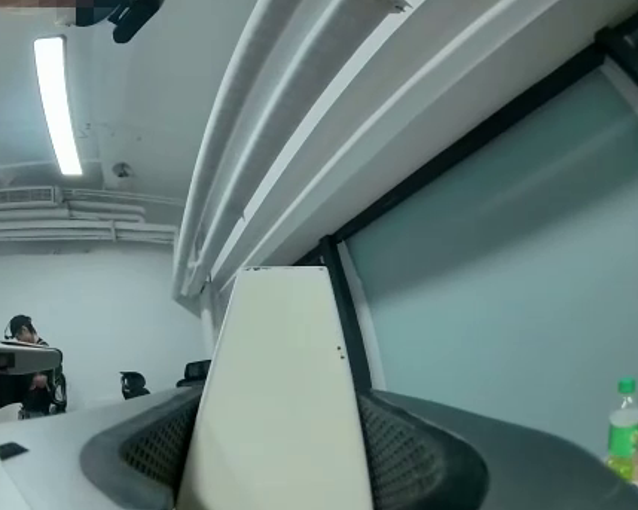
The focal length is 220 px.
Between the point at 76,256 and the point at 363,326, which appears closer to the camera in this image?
the point at 363,326

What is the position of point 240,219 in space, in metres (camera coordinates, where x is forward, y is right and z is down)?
(1.329, -0.481, -0.228)

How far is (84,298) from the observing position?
1666mm

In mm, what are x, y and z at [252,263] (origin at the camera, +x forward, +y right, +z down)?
(1734, -532, 67)

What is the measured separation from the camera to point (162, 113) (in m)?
1.572

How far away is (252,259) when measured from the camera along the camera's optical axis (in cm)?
174.4

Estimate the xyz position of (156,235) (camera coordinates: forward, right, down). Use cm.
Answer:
(222.6, -187.7, -26.8)

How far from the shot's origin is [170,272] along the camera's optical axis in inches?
98.49

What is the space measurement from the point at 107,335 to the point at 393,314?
109.79 inches

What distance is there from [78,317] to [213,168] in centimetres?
243.4

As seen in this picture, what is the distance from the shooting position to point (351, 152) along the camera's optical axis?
3.097 feet

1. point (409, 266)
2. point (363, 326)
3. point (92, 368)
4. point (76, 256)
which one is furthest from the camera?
point (76, 256)

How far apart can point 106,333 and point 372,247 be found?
2.775m

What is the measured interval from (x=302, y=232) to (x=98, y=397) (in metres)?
2.672

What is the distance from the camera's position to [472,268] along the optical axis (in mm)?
866

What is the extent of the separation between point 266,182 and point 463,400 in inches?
56.18

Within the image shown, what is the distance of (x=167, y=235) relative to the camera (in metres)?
2.328

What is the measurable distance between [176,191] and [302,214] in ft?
6.921

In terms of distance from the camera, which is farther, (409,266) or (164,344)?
(164,344)

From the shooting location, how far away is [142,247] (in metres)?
2.371

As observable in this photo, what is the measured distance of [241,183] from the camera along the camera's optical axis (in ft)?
3.552

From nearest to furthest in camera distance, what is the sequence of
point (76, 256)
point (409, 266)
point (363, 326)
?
point (409, 266) → point (363, 326) → point (76, 256)

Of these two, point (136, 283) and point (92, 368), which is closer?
point (92, 368)
